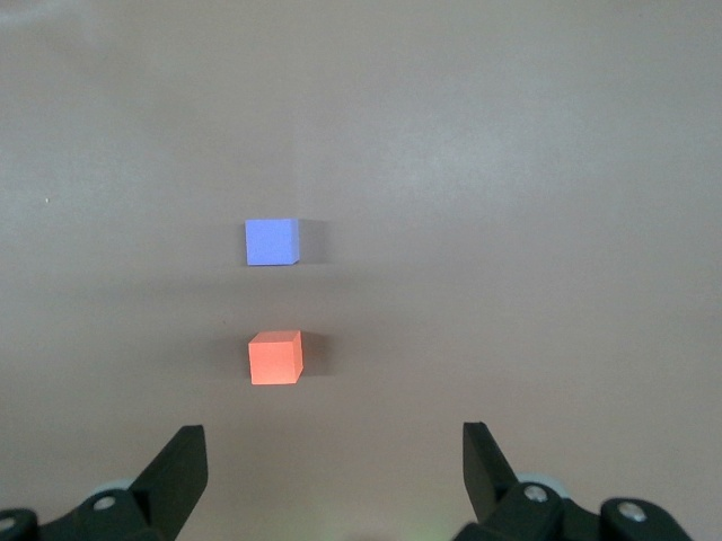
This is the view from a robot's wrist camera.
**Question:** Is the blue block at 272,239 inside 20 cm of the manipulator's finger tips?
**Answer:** No

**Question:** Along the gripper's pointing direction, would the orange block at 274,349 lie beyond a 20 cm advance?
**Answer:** Yes

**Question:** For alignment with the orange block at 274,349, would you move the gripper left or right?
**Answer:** left

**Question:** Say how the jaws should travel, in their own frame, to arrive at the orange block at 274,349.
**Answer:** Left 10.7 cm; down 9.6 cm; forward 42.5 cm

